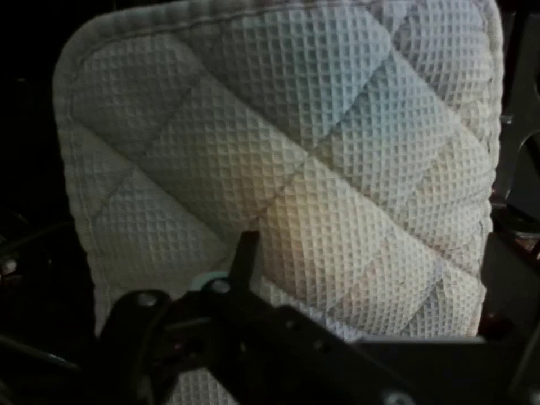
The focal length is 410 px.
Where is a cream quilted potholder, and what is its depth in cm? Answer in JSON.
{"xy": [288, 118], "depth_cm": 15.1}
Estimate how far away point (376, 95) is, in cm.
15.3
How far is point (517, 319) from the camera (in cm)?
13.5
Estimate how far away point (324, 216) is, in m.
0.161
